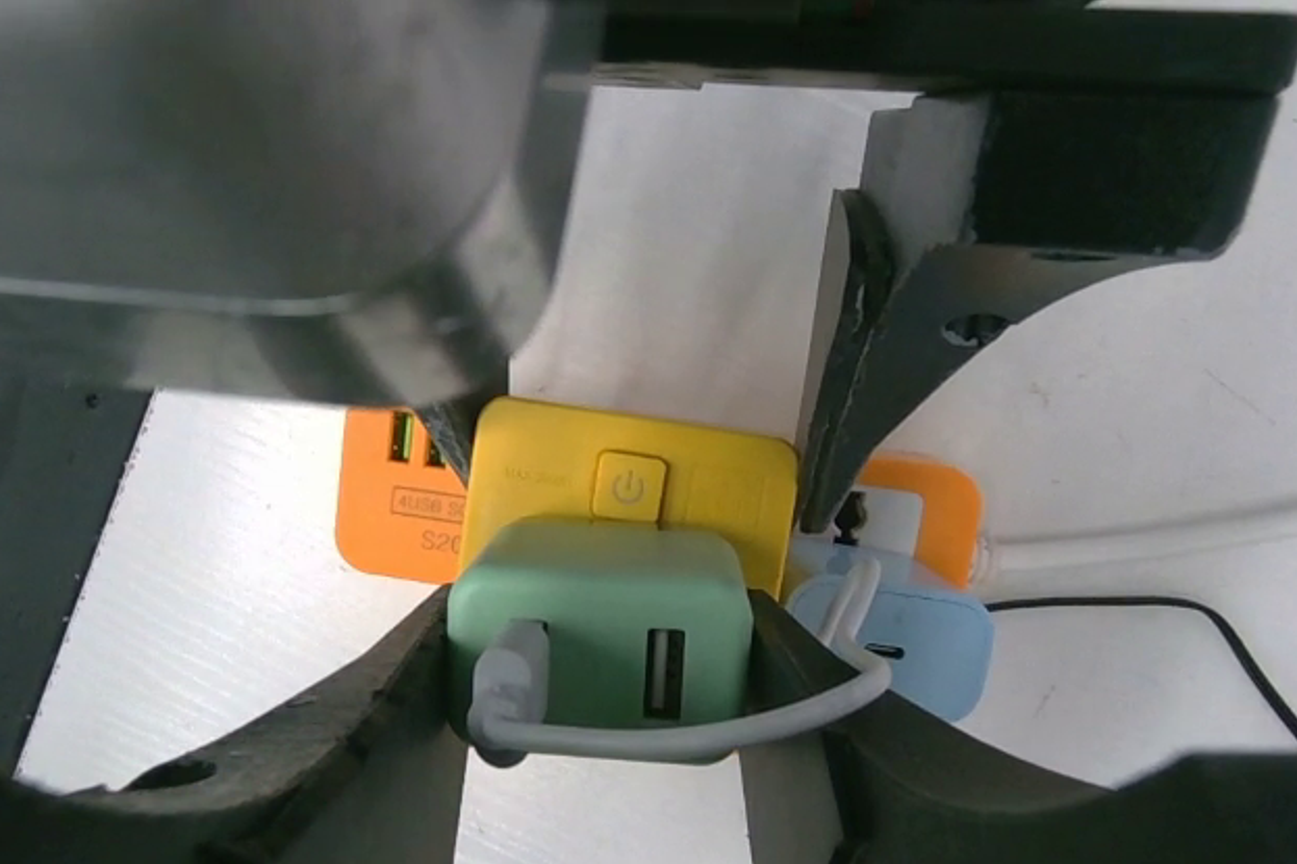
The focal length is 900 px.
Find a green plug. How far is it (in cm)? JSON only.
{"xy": [602, 629], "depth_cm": 11.8}
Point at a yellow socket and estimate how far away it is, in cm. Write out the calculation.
Position in the image: (633, 484)
Edge pixels: (471, 480), (791, 521)
Span in pixels = √((791 - 471)² + (521 - 480)²) = 323 px
Real span ≈ 5.8 cm
Depth = focal length · real span / span in pixels = 900 · 5.8 / 323 = 16.2 cm
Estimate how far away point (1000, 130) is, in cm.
7.7
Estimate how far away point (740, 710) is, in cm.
12.0
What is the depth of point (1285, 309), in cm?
23.1
